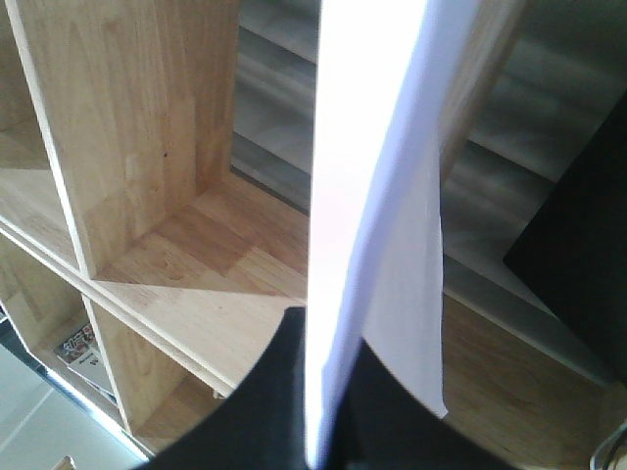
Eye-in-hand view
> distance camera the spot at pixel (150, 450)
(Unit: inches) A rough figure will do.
39 in
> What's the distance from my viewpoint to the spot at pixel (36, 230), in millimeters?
665 mm
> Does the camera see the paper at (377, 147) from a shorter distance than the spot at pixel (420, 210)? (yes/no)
yes
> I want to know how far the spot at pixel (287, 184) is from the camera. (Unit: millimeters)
839 mm
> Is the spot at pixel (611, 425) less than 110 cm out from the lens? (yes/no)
yes
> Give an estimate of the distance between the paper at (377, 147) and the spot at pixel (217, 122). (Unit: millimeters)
658 mm
